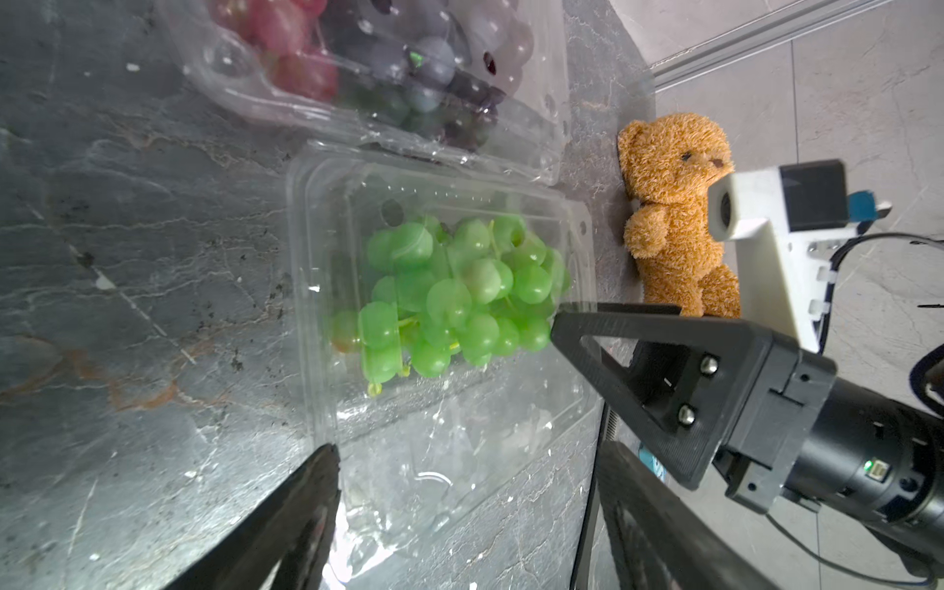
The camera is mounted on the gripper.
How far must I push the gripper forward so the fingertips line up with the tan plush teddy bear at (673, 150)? Approx. 35.6 cm.
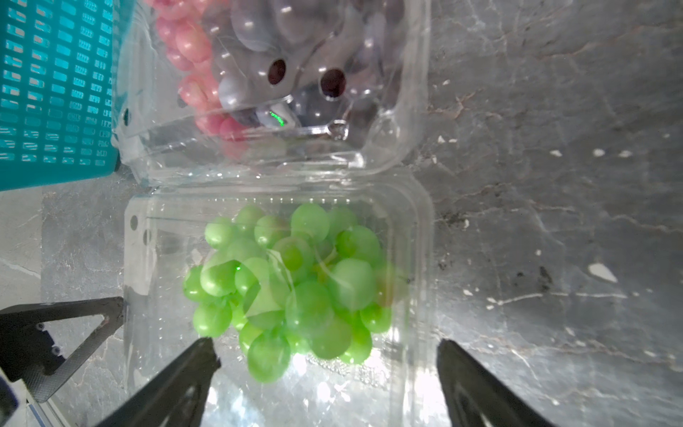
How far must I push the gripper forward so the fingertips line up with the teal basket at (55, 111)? Approx. 17.0 cm.
